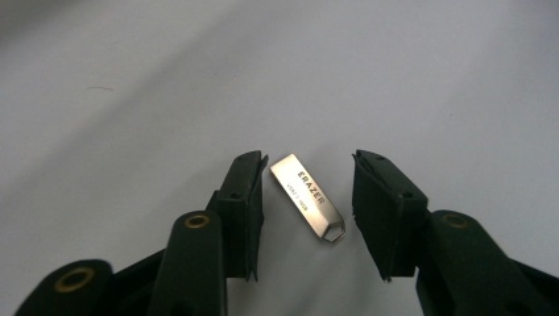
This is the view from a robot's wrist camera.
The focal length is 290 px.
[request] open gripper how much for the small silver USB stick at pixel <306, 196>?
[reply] Approx. 1.1cm.
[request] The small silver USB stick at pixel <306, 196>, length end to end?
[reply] Approx. 3.7cm.
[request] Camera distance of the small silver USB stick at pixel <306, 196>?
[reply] Approx. 11.1cm.
